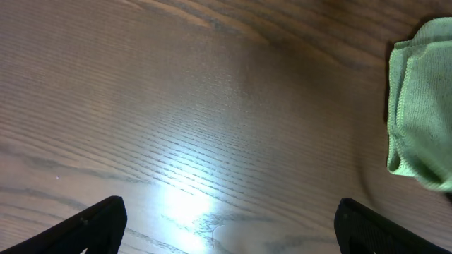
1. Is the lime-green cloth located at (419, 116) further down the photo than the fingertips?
no
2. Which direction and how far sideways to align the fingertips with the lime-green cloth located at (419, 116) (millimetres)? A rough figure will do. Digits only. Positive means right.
196
